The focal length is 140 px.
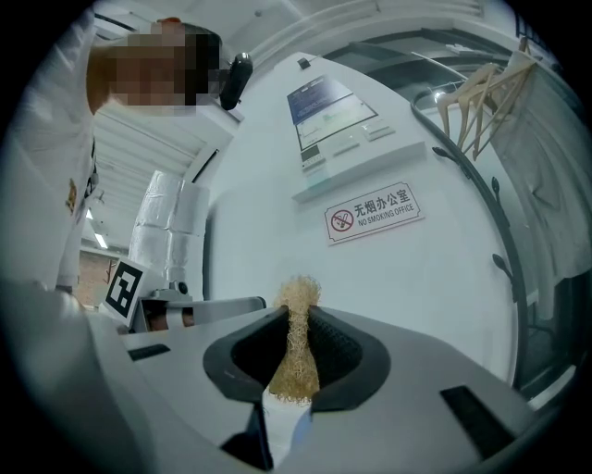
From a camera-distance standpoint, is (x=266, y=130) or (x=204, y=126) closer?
(x=266, y=130)

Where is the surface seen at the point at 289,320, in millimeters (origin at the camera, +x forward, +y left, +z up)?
(99, 7, -65)

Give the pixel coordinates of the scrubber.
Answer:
[299,356]

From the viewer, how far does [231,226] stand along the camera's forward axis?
2.194 feet

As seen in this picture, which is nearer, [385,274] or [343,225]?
[385,274]

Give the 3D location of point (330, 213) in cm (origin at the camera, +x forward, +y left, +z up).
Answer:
(40.4, -9.8, 7.0)

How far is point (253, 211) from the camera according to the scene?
596 mm

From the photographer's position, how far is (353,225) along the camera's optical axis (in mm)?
358

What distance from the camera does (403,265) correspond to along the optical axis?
0.271 metres

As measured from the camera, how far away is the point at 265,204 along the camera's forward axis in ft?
1.856

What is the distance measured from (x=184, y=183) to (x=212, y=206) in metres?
0.261

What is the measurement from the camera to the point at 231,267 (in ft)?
1.946

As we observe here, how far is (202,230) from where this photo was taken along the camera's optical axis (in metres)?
0.670

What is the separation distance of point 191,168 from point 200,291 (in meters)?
1.634

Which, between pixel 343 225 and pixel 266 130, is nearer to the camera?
pixel 343 225

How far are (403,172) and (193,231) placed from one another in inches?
35.53

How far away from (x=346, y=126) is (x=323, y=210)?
1.010 feet

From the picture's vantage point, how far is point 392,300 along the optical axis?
26.5 centimetres
